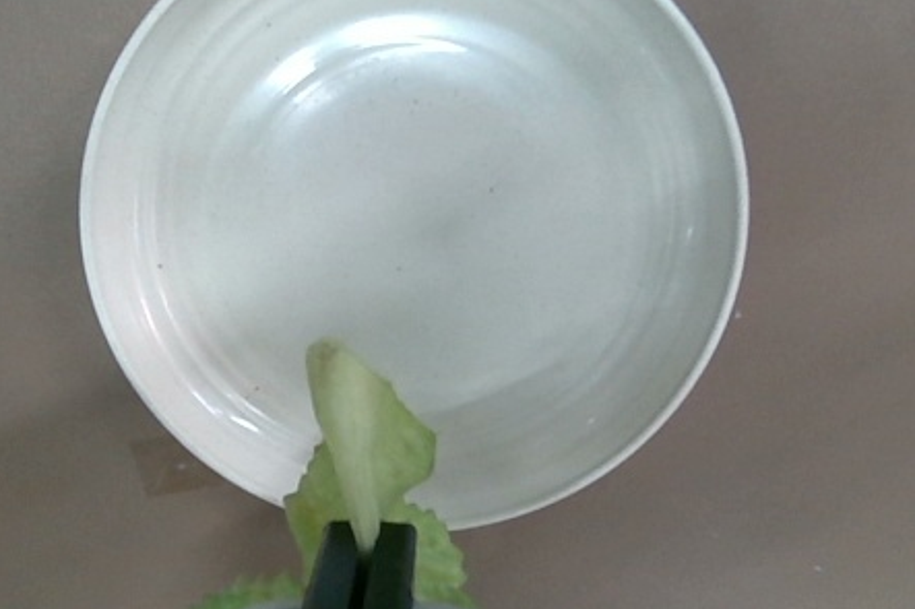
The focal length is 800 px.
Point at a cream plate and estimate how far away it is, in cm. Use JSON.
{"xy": [418, 129], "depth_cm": 25.1}
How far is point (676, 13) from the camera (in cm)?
22.0
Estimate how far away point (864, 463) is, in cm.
30.1
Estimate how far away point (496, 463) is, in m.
0.28
